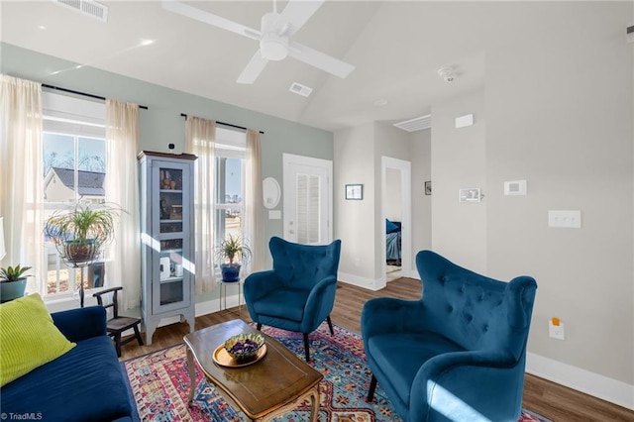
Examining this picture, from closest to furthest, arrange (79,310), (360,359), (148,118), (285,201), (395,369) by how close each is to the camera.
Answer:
(395,369), (79,310), (360,359), (148,118), (285,201)

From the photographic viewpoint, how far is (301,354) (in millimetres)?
2541

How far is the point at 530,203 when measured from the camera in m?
2.25

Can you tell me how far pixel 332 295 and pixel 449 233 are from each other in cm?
187

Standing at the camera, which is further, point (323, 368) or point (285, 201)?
point (285, 201)

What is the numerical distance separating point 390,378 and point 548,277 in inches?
62.7

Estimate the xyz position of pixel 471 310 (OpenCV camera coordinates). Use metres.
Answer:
(0.99, 0.64, 1.78)

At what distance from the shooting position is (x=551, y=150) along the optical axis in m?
2.14

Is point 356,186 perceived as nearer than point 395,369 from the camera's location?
No

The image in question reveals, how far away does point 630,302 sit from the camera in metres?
1.84

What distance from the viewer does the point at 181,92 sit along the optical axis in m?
3.31

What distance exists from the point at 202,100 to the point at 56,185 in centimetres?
177

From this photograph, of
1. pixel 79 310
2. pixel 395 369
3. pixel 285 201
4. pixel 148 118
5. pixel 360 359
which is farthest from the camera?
pixel 285 201

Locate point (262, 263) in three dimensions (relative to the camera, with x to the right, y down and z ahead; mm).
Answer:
(-770, 728, 3869)

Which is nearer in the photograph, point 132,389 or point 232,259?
point 132,389

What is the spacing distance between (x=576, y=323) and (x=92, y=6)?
4581 mm

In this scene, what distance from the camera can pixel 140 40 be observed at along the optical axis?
2.67m

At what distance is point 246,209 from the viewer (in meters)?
3.81

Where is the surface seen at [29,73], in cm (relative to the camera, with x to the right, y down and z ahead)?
(-255, -122, 245)

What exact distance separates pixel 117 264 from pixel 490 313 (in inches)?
129

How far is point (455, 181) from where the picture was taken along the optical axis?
3525 millimetres

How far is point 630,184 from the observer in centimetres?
184

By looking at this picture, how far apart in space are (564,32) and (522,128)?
71cm
